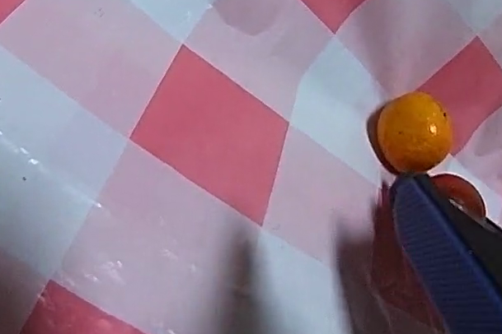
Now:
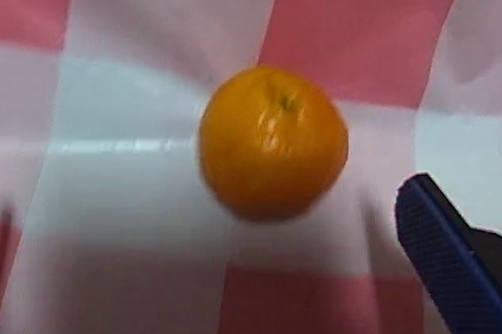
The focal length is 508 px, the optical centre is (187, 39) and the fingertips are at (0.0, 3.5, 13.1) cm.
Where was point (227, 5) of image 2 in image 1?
[419, 61]
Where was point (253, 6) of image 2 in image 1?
[427, 68]
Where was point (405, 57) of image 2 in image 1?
[462, 126]
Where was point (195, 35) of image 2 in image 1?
[399, 66]
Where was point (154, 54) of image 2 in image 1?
[372, 64]
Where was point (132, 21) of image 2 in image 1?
[377, 42]
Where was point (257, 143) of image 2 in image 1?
[427, 126]
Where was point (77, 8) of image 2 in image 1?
[354, 17]
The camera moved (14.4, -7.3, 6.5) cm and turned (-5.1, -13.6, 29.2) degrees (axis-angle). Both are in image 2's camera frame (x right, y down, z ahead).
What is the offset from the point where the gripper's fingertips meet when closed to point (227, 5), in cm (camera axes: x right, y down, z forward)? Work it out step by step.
Same point in image 1: (419, 61)
Lens distortion: too large to triangulate
Estimated depth ≈ 13.8 cm
Right of the camera = (x - centre x) · depth / focal length = (227 - 187) · 13.8 / 508 = 1.1 cm
Down from the camera = (y - centre y) · depth / focal length = (5 - 39) · 13.8 / 508 = -0.9 cm
From the fingertips = (right, down, depth) - fingertips = (1.1, -0.9, 13.8) - (0.0, 3.5, 13.1) = (1.1, -4.4, 0.7) cm
Between the fingers? no
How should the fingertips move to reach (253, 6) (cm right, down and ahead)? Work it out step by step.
Same point in image 1: (427, 68)
Lens distortion: too large to triangulate
Estimated depth ≈ 13.8 cm
Right of the camera = (x - centre x) · depth / focal length = (253 - 187) · 13.8 / 508 = 1.8 cm
Down from the camera = (y - centre y) · depth / focal length = (6 - 39) · 13.8 / 508 = -0.9 cm
From the fingertips = (right, down, depth) - fingertips = (1.8, -0.9, 13.8) - (0.0, 3.5, 13.1) = (1.8, -4.4, 0.7) cm
Between the fingers? no
